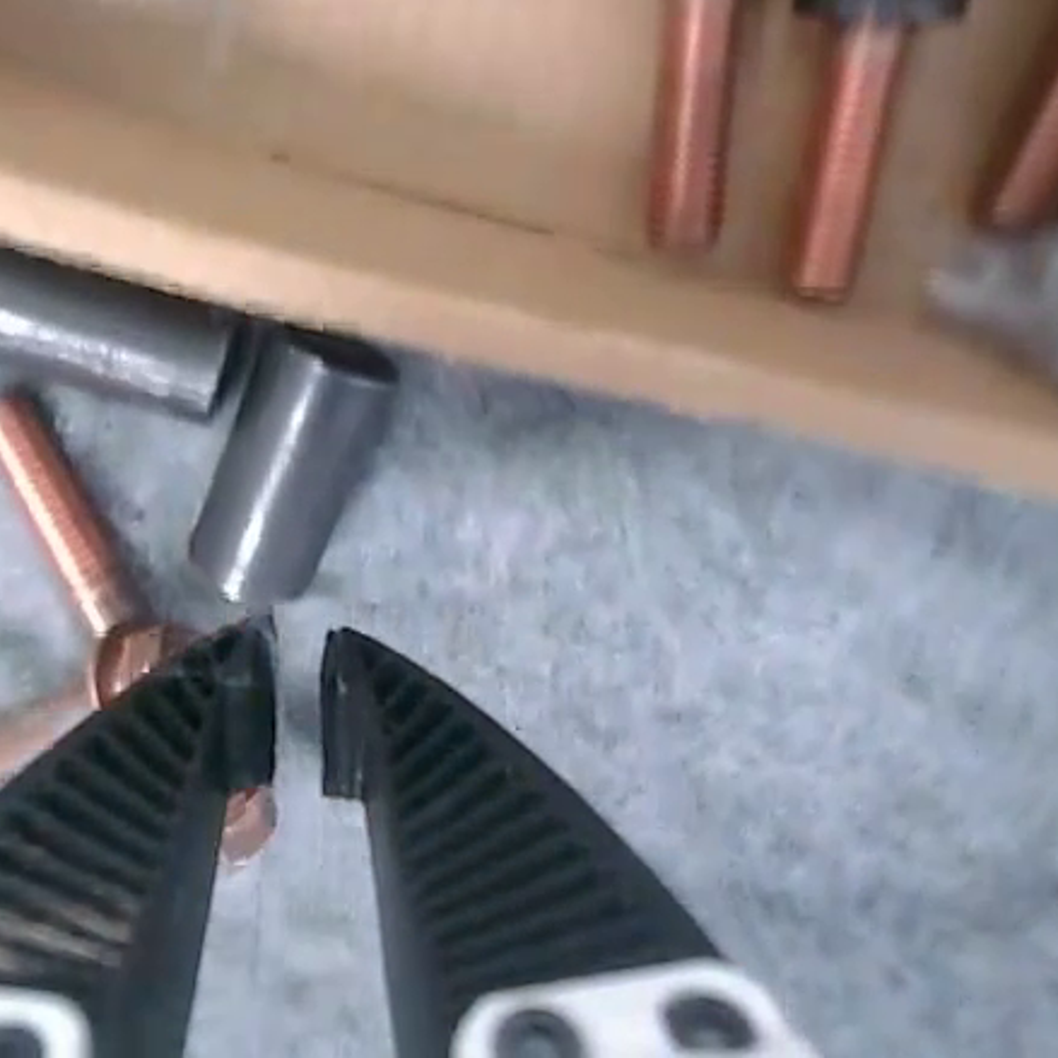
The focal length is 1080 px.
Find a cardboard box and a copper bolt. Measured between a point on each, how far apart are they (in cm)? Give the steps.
Cardboard box: pixel (365, 119), depth ≈ 13.5 cm
Copper bolt: pixel (868, 56), depth ≈ 12.2 cm
Difference in the image plane ≈ 5.7 cm
Depth difference = 13.5 - 12.2 = 1.3 cm
Distance = √(difference in the image plane² + depth difference²) = √(5.7² + 1.3²) = 5.8 cm
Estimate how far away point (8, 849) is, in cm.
8.9
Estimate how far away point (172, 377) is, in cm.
13.3
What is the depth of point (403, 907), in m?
0.092
